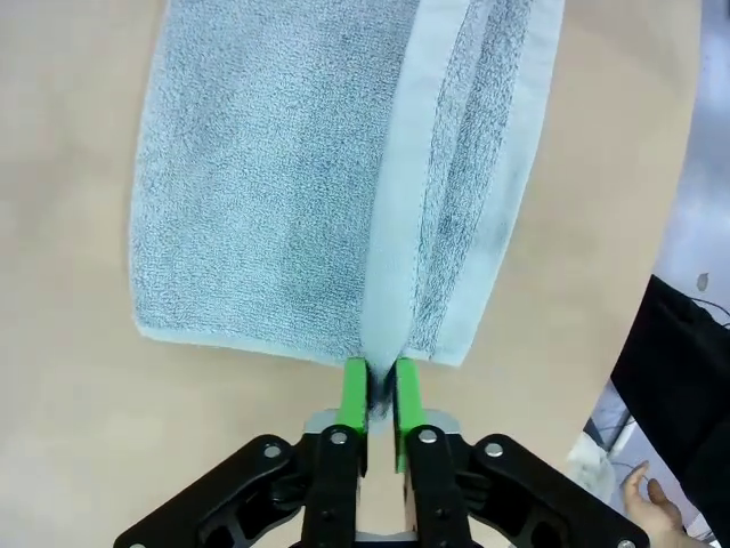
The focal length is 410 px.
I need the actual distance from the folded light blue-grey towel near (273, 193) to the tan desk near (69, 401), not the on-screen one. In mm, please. 188 mm.
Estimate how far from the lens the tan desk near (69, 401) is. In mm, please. 206 mm.
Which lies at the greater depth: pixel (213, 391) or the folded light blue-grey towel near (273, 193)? Pixel (213, 391).
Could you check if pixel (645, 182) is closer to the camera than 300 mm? Yes.
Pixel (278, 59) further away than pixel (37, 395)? No.
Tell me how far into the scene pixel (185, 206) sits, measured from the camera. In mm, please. 174 mm.
